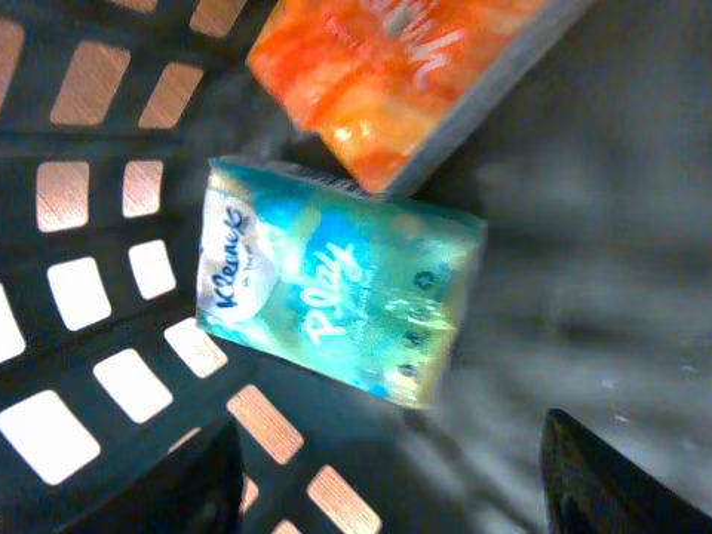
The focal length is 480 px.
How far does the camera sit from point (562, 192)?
121mm

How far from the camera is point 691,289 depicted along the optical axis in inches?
4.49

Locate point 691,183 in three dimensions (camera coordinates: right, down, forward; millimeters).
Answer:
(80, -20, 108)

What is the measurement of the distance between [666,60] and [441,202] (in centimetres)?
6.3

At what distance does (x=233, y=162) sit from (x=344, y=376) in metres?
0.064

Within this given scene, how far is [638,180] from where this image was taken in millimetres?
113

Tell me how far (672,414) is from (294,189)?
0.118 meters

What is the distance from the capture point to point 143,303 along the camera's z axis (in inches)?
5.83

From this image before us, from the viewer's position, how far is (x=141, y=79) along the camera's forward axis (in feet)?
0.397

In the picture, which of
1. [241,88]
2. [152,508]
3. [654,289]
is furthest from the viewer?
[241,88]

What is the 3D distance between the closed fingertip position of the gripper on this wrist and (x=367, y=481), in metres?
0.071

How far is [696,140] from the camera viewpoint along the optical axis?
0.346ft

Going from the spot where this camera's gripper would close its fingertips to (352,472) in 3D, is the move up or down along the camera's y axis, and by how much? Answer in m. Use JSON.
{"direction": "down", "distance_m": 0.033}

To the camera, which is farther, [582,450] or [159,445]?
[159,445]

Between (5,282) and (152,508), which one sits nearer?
(152,508)

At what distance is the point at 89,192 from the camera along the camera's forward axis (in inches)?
5.20

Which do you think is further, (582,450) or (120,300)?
(120,300)

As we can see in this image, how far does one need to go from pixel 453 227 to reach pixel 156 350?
9.4 centimetres

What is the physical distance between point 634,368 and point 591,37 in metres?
0.086

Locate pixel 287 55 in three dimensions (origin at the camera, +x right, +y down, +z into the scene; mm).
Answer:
(-16, -50, 116)

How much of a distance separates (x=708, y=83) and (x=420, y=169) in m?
0.068

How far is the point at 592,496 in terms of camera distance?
61mm

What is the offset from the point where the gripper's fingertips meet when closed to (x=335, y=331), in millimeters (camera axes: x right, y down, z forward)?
(-12, -18, 28)

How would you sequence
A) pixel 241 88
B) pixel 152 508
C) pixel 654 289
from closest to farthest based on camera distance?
pixel 152 508 → pixel 654 289 → pixel 241 88

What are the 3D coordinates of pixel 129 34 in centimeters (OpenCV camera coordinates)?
(-4.9, -5.1, 10.9)

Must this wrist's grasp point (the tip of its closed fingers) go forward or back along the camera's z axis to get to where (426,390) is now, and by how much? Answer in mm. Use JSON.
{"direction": "forward", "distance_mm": 26}

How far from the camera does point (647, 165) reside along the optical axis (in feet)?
0.364
